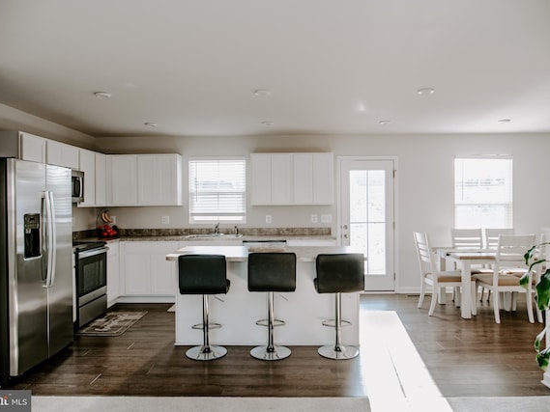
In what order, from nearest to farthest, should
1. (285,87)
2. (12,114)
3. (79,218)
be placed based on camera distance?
1. (285,87)
2. (12,114)
3. (79,218)

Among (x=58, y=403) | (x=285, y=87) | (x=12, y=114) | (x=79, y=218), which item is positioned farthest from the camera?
(x=79, y=218)

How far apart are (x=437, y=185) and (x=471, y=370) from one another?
3.47 m

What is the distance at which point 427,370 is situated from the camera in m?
3.21

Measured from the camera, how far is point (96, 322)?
4582 mm

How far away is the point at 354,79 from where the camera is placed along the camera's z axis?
11.2 ft

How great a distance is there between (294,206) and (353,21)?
3991mm

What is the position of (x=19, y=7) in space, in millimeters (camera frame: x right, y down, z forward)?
(-1433, -1118, 2162)

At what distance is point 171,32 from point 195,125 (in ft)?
9.48

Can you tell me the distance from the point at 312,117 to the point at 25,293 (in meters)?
3.55

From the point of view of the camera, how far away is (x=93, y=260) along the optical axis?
15.1 feet

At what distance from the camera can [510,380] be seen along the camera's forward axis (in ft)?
9.91

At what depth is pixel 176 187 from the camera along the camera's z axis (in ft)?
19.3

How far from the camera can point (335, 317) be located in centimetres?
358

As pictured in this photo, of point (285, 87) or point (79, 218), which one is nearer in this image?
point (285, 87)

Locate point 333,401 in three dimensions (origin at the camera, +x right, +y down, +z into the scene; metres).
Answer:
(0.41, 1.37, 2.70)

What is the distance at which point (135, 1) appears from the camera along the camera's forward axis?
6.88ft

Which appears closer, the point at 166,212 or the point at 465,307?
the point at 465,307

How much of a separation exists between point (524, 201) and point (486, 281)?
2157mm

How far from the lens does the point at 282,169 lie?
585 centimetres

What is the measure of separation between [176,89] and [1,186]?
167 cm

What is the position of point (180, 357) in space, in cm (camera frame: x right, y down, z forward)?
(-86, 138, 351)

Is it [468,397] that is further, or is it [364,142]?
[364,142]
